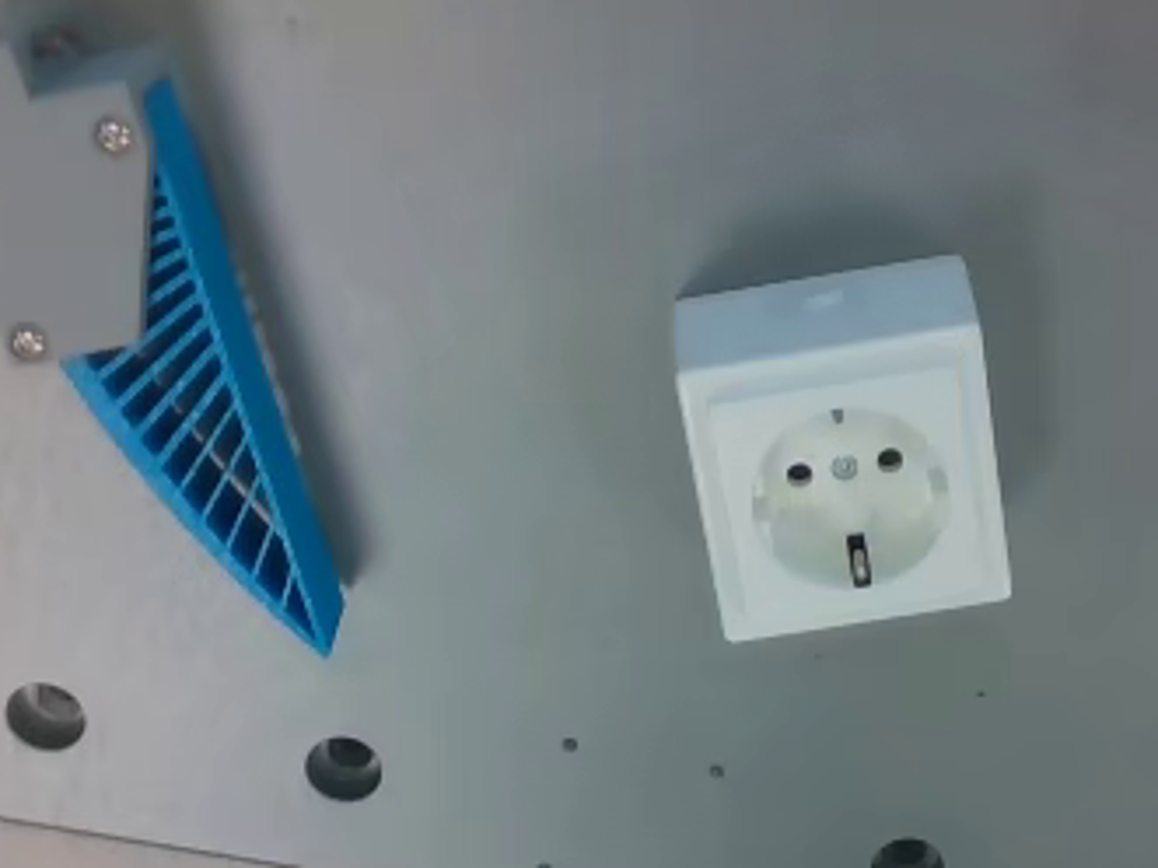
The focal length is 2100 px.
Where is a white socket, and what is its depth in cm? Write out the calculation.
Location: (837, 393)
Edge pixels: (817, 281), (870, 616)
Apparent size = √((870 − 817)² + (616 − 281)²) = 339 px
Physical size ≈ 7.1 cm
Distance from the camera = focal length × physical size / apparent size = 2100 × 7.1 / 339 = 44.0 cm
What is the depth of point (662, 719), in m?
0.504
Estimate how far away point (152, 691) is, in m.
0.503
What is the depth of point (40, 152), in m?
0.409
